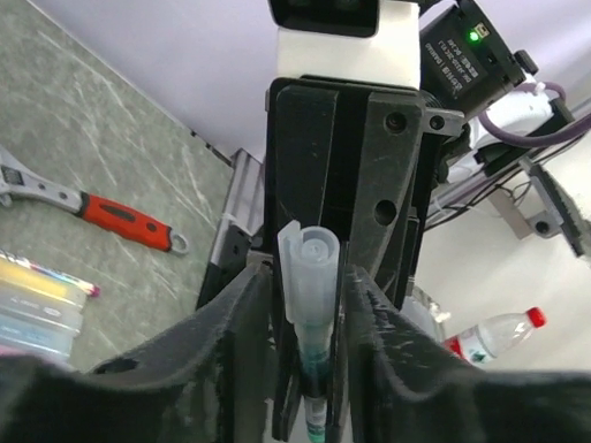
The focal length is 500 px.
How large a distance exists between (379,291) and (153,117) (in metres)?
0.649

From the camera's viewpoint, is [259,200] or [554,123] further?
[259,200]

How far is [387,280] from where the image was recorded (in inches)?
7.79

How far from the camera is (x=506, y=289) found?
1.203m

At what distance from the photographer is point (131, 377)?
2.74 inches

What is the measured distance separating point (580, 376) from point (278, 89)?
0.169 metres

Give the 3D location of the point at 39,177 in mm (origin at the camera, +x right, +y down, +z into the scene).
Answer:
(-244, -42, 491)

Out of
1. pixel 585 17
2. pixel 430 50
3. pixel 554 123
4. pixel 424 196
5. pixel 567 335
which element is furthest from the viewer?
pixel 567 335

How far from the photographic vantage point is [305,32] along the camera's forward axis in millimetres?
192

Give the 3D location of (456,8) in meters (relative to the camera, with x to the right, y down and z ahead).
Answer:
(0.082, -0.108, 0.244)

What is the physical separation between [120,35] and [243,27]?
0.178 meters

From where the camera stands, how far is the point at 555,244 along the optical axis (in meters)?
1.109

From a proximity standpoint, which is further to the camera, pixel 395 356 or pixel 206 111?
pixel 206 111

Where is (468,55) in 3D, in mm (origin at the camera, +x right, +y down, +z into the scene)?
(86, -83, 241)

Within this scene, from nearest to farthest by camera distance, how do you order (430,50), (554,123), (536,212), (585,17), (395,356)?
(395,356) < (430,50) < (554,123) < (585,17) < (536,212)

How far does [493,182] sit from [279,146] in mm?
709

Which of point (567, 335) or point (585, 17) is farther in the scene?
point (567, 335)

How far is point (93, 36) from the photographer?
28.60 inches

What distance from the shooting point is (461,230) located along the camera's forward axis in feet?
3.535

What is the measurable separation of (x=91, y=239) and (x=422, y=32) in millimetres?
391

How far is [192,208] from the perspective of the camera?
656 millimetres

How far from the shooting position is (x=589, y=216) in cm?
105.1

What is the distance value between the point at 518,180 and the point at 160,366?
34.67 inches
